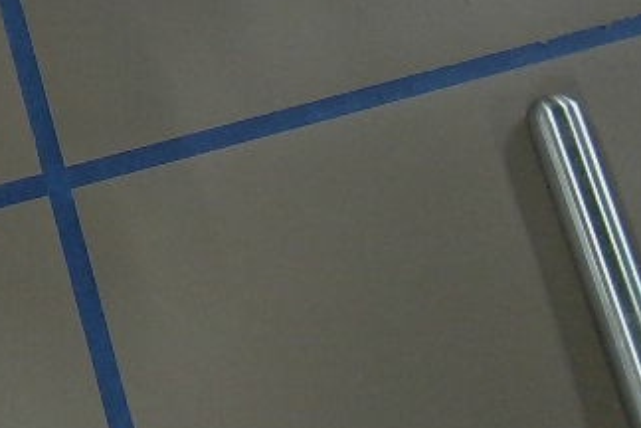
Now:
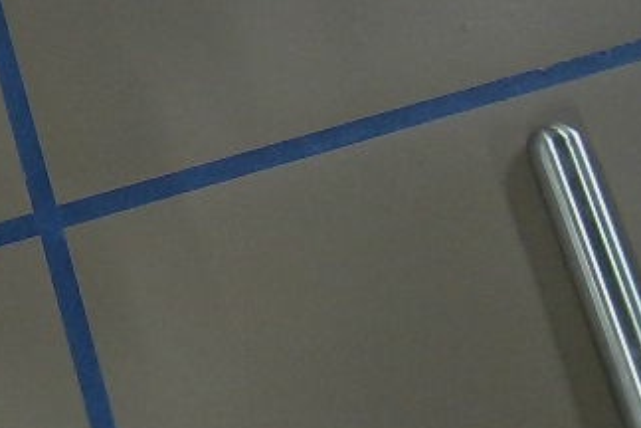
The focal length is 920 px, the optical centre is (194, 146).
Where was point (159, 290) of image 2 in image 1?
[163, 250]
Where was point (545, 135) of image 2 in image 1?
[544, 106]
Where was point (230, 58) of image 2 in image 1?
[235, 26]
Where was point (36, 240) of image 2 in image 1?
[44, 200]
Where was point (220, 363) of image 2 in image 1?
[222, 322]
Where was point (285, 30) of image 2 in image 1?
[290, 0]
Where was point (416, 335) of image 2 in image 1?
[414, 299]
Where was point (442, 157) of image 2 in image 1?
[442, 126]
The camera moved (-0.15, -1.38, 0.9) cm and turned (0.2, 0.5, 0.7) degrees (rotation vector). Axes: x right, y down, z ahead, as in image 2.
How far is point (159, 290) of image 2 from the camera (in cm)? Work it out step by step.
Match in image 1: (163, 250)
Lens distortion: small
Without the rotation = (163, 250) rotated by (-0.2, -0.5, -0.7) degrees = (156, 254)
Disparity in y = 254 − 290 = -36 px
Pixels from centre = 254 − 146 = 108 px
Depth = (focal length × move down − pixels from centre × move ahead) ÷ disparity = (920 × (-1.38) − 108 × 0.9) ÷ (-36) = (-1269.6 − 97.2) ÷ (-36) = -1366.8 ÷ (-36) = 38.0 cm
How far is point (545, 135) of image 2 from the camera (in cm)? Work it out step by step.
Match in image 1: (544, 106)
Lens distortion: small
Without the rotation = (544, 106) rotated by (-0.2, -0.5, -0.7) degrees = (534, 105)
Disparity in y = 105 − 135 = -30 px
Pixels from centre = 105 − 146 = -41 px
Depth = (focal length × move down − pixels from centre × move ahead) ÷ disparity = (920 × (-1.38) − (-41) × 0.9) ÷ (-30) = (-1269.6 − (-36.9)) ÷ (-30) = -1232.7 ÷ (-30) = 41.1 cm
